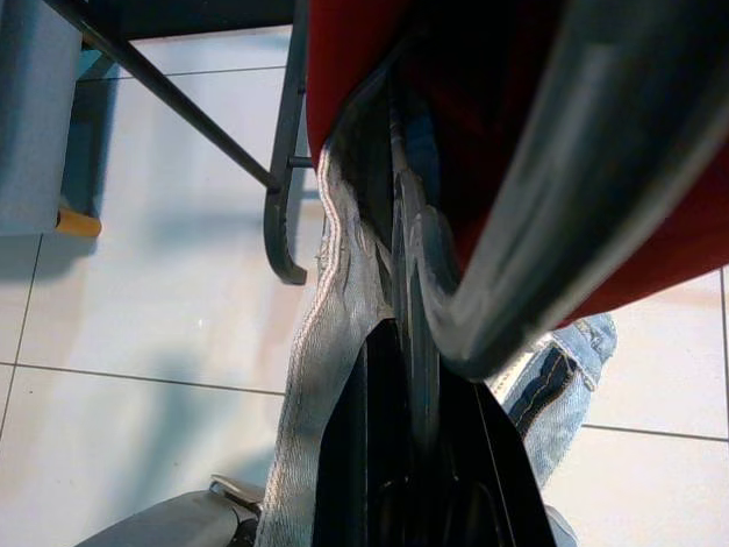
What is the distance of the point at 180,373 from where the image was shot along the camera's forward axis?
0.747 m

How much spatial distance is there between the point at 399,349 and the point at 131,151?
91.0 cm

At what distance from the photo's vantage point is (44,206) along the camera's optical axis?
667 millimetres

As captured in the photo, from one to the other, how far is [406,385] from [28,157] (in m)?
0.755

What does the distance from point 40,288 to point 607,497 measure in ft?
3.180

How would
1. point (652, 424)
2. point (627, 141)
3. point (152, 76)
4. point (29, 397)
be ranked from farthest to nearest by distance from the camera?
point (29, 397) > point (652, 424) > point (152, 76) > point (627, 141)

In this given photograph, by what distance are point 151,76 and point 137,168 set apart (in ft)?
1.844

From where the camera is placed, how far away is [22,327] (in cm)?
83.2

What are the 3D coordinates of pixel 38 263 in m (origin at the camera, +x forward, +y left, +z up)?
(0.847, 0.599, 0.018)

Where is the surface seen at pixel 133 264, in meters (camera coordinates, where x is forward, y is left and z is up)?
(0.804, 0.403, 0.016)

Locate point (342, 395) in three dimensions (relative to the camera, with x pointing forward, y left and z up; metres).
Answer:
(0.078, 0.004, -0.020)

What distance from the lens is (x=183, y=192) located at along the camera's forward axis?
80.7cm

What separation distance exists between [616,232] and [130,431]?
2.755ft

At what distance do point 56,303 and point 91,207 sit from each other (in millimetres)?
182

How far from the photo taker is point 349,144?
0.123 meters

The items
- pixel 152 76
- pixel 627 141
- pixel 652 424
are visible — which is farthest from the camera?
pixel 652 424

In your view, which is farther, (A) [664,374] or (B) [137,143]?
(B) [137,143]

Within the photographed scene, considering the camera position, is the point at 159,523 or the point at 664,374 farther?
the point at 664,374

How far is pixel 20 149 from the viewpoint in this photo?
24.47 inches

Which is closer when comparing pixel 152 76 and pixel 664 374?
pixel 152 76

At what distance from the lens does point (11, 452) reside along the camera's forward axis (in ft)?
2.595

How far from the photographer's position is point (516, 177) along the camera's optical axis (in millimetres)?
75

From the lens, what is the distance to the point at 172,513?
14.55 inches
